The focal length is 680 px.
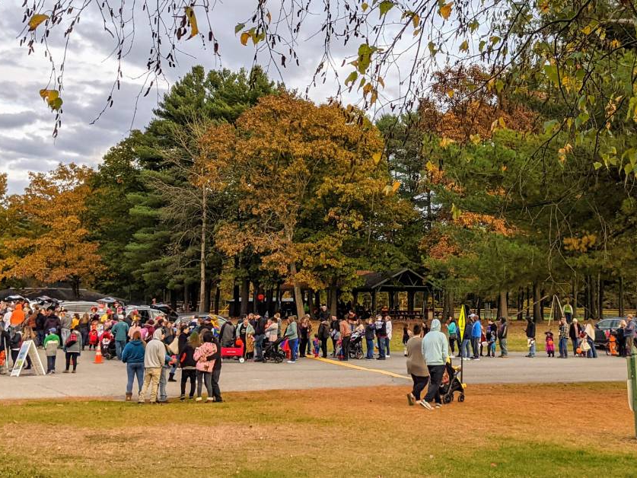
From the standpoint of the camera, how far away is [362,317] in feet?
152

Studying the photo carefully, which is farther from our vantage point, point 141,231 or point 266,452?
point 141,231

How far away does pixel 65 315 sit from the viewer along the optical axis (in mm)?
27524

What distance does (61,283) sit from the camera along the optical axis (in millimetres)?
71849

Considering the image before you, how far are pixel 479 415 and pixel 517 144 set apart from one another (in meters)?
7.09

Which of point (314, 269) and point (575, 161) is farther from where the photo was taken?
point (314, 269)

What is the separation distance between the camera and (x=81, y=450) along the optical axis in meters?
9.59

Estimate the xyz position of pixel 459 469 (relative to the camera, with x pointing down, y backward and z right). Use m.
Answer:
(2.99, -8.76, 1.83)

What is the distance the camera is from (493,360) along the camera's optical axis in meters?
27.1

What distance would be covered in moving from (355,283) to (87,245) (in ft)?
80.0

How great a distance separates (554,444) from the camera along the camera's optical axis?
10292mm

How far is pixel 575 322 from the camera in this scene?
2968cm

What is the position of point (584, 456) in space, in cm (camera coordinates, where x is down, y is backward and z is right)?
(308, -948, 377)

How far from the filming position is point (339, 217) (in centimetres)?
4067

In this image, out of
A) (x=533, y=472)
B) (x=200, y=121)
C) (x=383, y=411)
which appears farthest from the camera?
(x=200, y=121)

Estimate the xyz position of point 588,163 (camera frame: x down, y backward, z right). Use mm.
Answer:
(-1531, -13521, 5457)

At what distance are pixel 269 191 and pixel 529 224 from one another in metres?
25.8

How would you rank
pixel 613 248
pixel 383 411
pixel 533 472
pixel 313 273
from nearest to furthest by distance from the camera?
pixel 533 472, pixel 383 411, pixel 613 248, pixel 313 273

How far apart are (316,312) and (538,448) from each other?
131 feet

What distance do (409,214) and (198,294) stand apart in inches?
1097

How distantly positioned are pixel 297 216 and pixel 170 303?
2817 cm

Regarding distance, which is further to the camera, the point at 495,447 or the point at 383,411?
the point at 383,411

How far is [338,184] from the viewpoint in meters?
39.1
